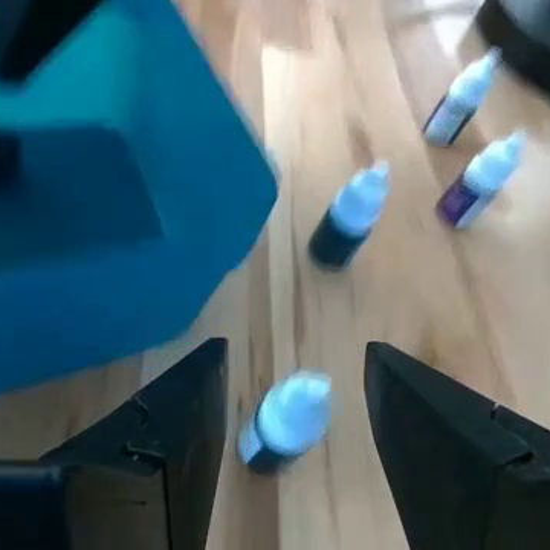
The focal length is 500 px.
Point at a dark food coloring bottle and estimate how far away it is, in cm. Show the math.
Location: (352, 216)
Edges: (334, 202), (371, 225)
Size in pixels = sqrt((371 - 334)^2 + (225 - 202)^2) = 44 px
Physical size ≈ 1.6 cm
Distance = focal length * physical size / size in pixels = 500 * 1.6 / 44 = 18.2 cm
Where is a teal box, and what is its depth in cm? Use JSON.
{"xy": [63, 266], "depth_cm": 10.8}
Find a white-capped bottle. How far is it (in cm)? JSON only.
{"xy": [457, 107], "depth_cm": 25.2}
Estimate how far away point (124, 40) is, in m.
0.190
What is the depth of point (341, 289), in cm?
19.7
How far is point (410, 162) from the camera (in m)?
0.254
